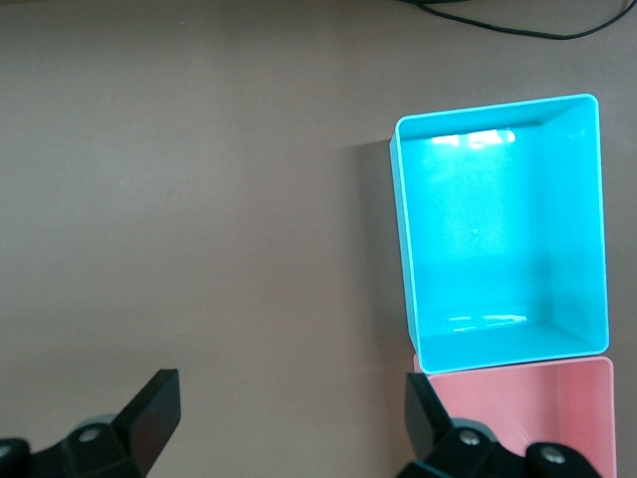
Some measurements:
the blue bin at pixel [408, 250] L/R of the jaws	right
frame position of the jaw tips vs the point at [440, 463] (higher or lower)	higher
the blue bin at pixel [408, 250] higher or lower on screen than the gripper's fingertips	higher
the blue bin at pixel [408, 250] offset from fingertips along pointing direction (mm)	319
